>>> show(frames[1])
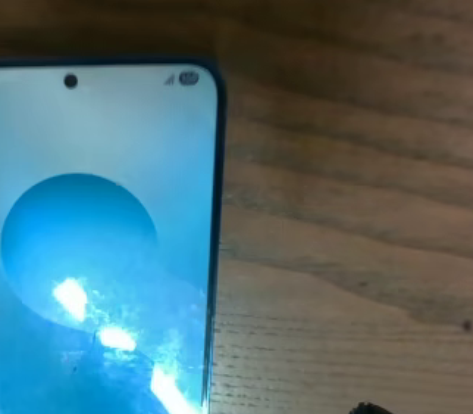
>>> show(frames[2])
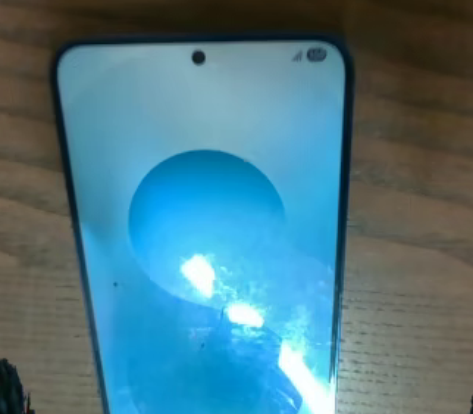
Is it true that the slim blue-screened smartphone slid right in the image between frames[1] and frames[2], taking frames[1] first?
yes
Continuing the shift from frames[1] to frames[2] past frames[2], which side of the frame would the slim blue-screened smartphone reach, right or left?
right
